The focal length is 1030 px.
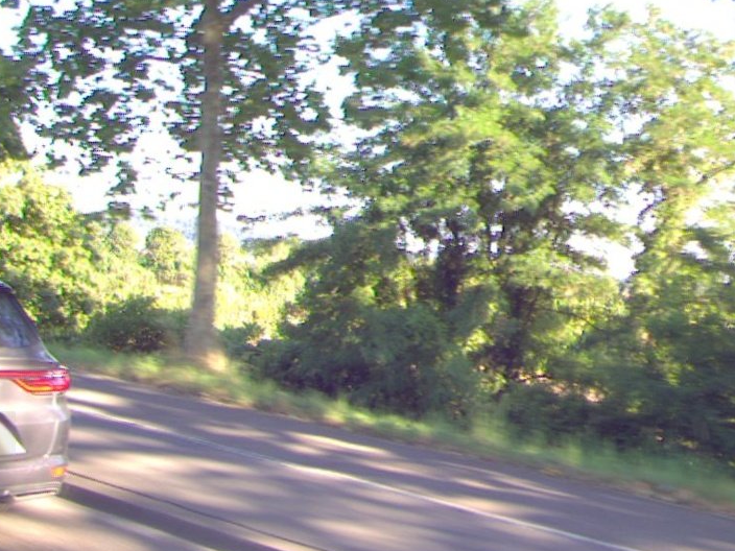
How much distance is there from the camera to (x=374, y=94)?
1205cm

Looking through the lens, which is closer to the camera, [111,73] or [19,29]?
[19,29]

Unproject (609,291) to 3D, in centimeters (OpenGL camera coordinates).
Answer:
(803, -48, -3353)

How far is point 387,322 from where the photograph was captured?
26470 mm

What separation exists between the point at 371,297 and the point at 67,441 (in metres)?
24.8

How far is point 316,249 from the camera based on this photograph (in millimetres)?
31096

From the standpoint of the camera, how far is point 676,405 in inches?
572

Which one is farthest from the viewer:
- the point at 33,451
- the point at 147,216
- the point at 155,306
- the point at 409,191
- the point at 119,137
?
the point at 155,306

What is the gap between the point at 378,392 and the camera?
30036mm

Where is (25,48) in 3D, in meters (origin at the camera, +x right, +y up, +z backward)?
(-4.48, 2.91, -14.96)

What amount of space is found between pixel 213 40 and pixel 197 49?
3.62 feet

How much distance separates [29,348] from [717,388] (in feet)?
39.9

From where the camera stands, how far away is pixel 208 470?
7.66m

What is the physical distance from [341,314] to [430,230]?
513cm

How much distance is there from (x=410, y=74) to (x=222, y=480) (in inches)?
180

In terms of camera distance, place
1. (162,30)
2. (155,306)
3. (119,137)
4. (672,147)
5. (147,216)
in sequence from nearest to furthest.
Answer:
(162,30), (119,137), (147,216), (672,147), (155,306)

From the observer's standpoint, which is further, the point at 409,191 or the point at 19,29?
the point at 409,191

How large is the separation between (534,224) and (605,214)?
9.46 ft

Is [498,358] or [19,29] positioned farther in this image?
[498,358]

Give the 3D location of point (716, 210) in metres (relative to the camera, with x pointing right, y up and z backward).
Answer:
(9.91, 1.82, -28.29)

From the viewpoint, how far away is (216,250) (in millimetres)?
12469

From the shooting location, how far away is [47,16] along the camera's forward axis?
13440mm

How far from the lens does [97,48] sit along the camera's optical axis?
1485 centimetres
